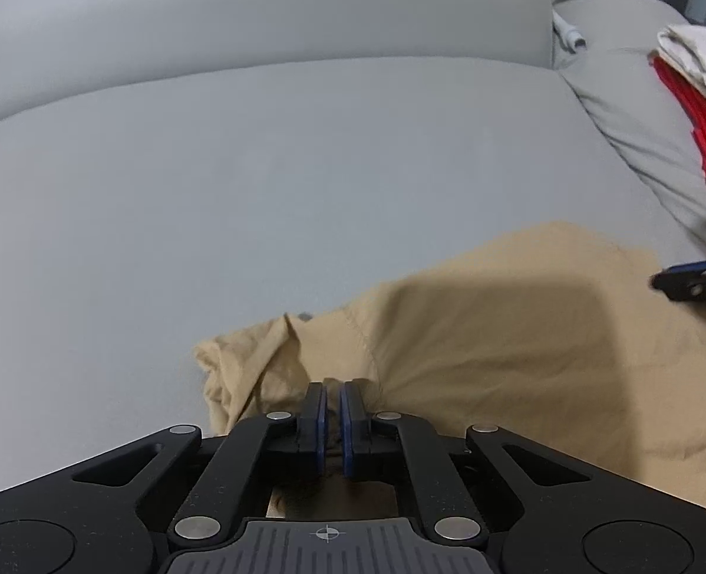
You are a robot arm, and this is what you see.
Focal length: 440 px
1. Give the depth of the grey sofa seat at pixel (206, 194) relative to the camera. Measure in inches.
12.2 inches
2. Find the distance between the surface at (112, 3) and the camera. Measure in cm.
42.3 centimetres
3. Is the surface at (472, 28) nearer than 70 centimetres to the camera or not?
yes
